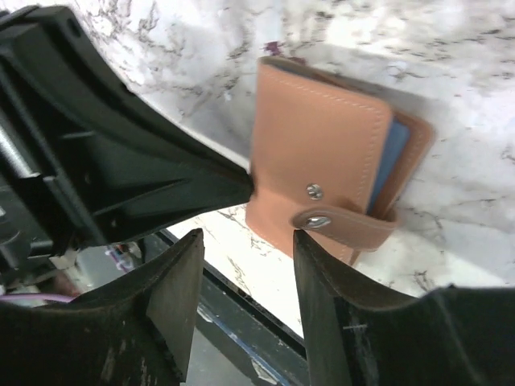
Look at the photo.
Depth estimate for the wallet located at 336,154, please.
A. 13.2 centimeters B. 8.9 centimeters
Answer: A. 13.2 centimeters
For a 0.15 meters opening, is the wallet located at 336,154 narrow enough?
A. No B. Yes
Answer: B. Yes
